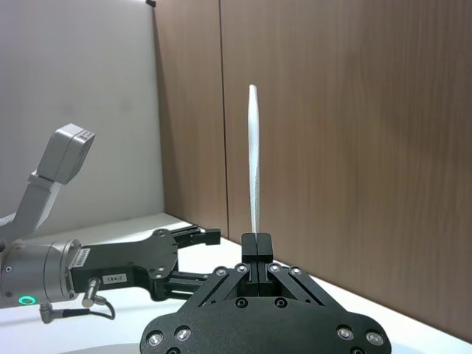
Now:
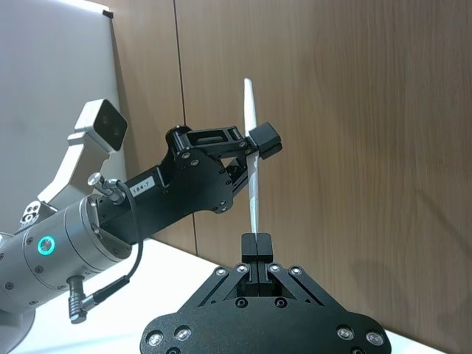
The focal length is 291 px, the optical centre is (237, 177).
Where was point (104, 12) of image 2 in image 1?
[147, 1]
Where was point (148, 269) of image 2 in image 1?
hidden
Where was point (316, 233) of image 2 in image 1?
[351, 224]
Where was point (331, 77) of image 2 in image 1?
[377, 74]
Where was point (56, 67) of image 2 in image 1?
[102, 54]
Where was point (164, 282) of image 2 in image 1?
[199, 261]
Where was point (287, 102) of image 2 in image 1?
[329, 96]
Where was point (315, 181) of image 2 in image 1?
[353, 174]
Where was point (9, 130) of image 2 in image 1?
[59, 113]
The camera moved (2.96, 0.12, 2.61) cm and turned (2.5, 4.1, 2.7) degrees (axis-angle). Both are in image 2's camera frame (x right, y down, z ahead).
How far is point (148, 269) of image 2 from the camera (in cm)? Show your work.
Match in image 1: hidden, so can't triangulate
Estimated depth ≈ 60.4 cm
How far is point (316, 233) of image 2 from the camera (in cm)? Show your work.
Match in image 1: (351, 224)
Lens distortion: small
Corrected for the turn = (351, 224) rotated by (-2.5, -4.1, -2.7) degrees = (331, 231)
Shift in x = 331 − 316 = 15 px
Pixels from centre = 331 − 237 = 94 px
Depth = (focal length × move right − pixels from centre × move ahead) / shift = (291 × 2.96 − 94 × 2.61) / 15 = (861.36 − 245.34) / 15 = 616.02 / 15 = 41.1 cm
